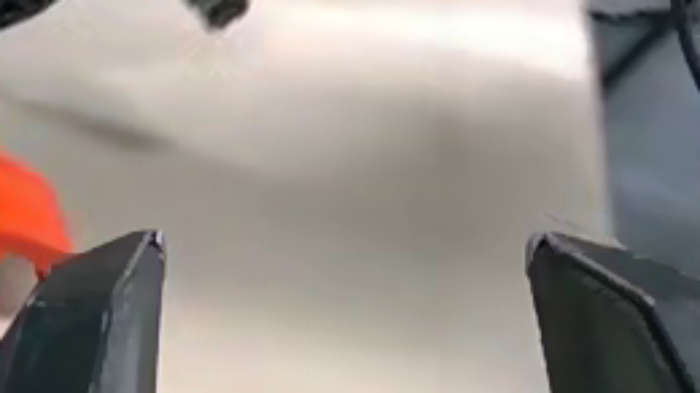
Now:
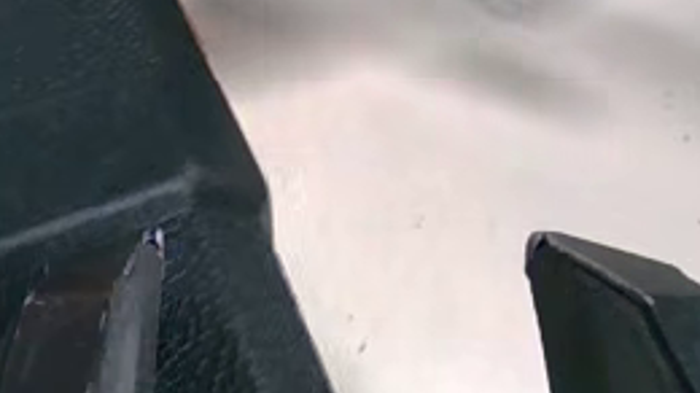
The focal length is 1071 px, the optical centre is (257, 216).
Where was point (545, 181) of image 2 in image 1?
hidden
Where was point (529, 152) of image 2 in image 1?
hidden
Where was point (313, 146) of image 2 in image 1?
out of view
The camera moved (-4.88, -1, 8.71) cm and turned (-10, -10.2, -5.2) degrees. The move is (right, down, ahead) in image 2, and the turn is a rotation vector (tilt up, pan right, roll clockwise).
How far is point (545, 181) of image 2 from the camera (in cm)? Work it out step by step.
In image 1: hidden, so can't triangulate
Estimated depth ≈ 16.9 cm
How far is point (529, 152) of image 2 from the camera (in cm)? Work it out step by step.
In image 1: hidden, so can't triangulate
Estimated depth ≈ 17.2 cm
